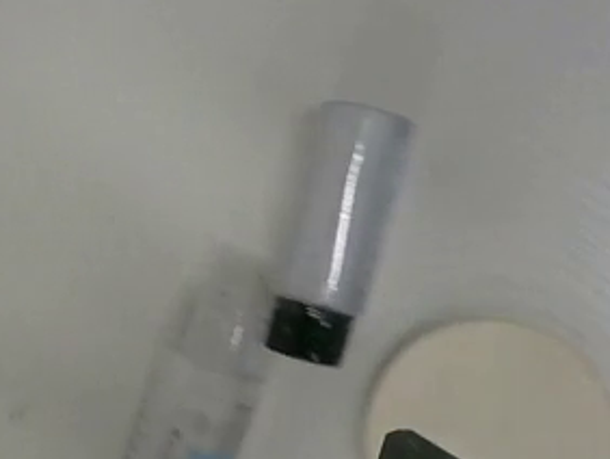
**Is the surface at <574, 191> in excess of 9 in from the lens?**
Yes.

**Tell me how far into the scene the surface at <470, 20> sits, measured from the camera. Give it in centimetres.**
33.3 cm.

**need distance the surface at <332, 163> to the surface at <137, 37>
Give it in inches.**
3.9 in.

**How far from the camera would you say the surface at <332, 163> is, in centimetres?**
33.0 cm.

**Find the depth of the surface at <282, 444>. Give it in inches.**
13.1 in.

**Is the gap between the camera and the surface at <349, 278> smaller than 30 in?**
Yes.

